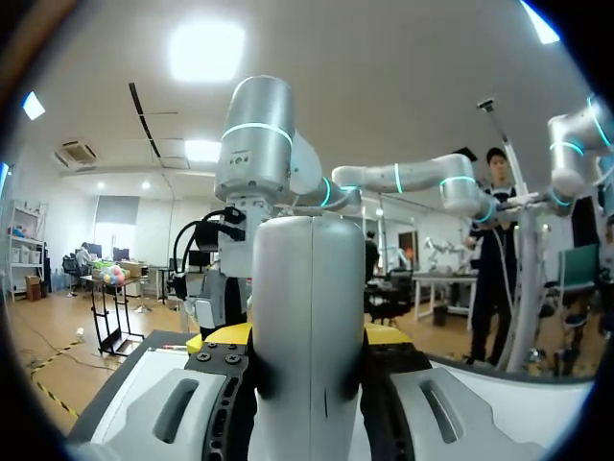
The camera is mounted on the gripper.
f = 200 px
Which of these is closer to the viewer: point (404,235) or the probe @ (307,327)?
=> Closer: the probe @ (307,327)
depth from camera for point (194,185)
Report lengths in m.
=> Roughly 3.688 meters from the viewpoint.
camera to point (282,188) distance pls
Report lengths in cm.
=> Estimated at 22.9 centimeters.
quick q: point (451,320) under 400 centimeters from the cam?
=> Yes.
